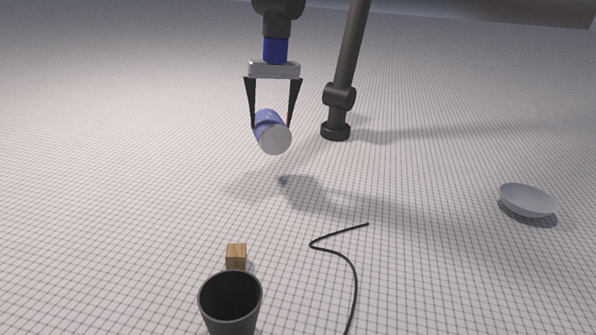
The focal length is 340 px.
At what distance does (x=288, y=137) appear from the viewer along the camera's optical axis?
2.412 ft

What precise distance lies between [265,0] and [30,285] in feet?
2.033

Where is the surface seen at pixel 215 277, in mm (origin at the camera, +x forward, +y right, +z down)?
(474, -114, 153)

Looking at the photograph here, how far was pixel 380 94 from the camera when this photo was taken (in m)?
1.472

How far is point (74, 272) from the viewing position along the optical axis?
0.566m

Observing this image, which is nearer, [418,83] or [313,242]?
[313,242]

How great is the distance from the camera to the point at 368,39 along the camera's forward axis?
103.97 inches

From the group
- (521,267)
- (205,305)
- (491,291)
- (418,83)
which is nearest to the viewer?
(205,305)

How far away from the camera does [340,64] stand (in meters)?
0.972

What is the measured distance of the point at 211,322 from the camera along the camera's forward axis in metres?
0.417

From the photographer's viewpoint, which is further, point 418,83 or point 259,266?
point 418,83

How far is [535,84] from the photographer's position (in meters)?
1.762

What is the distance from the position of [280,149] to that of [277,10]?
0.276m

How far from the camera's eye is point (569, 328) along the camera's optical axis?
52.4cm

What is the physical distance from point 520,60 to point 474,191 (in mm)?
1907

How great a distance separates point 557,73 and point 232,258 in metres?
2.278

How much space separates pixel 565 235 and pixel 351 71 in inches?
25.17

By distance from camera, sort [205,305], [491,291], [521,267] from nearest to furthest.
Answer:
[205,305] → [491,291] → [521,267]

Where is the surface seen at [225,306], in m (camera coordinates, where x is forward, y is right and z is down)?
(0.500, -0.106, 0.205)

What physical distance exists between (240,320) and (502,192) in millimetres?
694

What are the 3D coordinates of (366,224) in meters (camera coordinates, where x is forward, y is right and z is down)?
(0.708, 0.143, 0.119)

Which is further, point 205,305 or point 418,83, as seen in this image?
point 418,83

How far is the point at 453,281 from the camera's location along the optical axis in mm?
593
